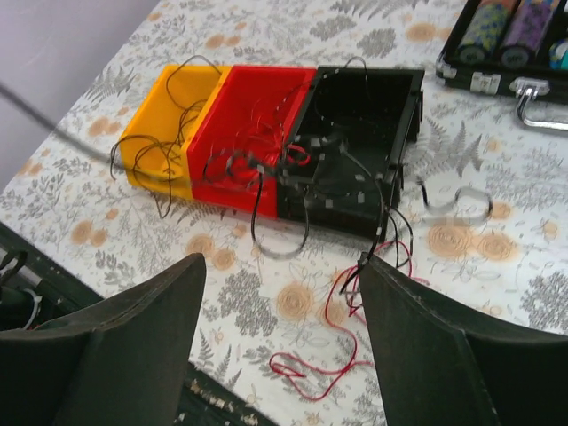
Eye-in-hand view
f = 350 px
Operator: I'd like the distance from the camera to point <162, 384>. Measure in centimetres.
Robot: approx. 10 cm
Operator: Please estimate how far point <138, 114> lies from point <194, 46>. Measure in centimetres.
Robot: approx. 25 cm
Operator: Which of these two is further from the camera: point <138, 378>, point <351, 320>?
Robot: point <351, 320>
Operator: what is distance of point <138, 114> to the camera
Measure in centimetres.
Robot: approx. 48 cm
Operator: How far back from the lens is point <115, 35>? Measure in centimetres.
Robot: approx. 78 cm
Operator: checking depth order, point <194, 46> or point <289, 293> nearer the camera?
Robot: point <289, 293>
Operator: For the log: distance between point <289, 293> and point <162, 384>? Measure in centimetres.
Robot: approx. 28 cm
